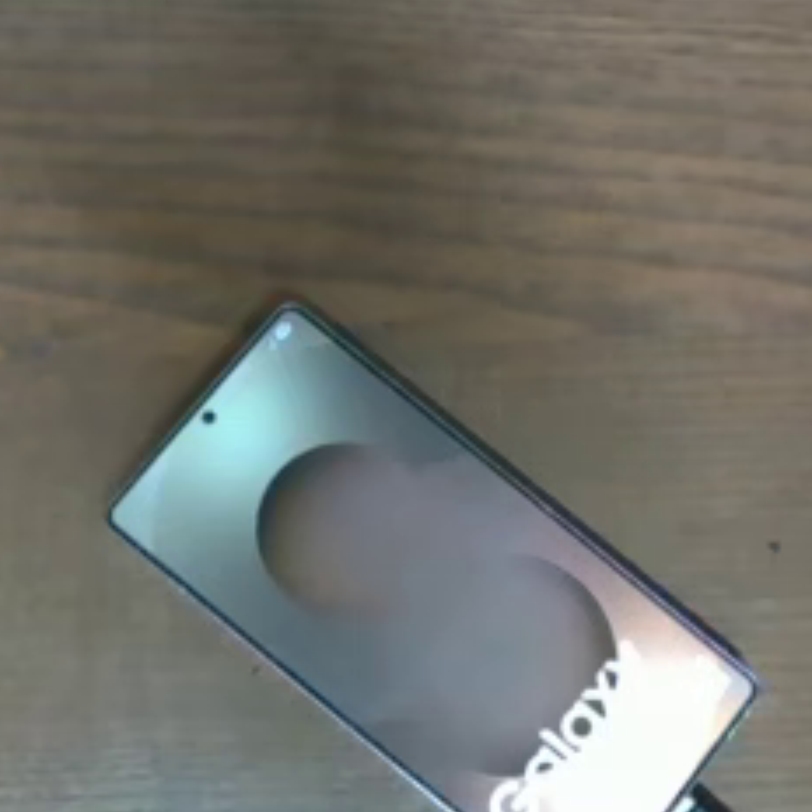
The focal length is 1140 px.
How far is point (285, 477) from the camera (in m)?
0.295
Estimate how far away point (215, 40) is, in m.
0.324
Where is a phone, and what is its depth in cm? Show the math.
Position in the image: (362, 540)
Edges: (193, 406), (676, 800)
Size in pixels = sqrt((676 - 193)**2 + (800 - 406)**2) = 623 px
Real size ~ 16.0 cm
Depth = focal length * real size / size in pixels = 1140 * 16.0 / 623 = 29.3 cm
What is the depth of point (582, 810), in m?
0.287
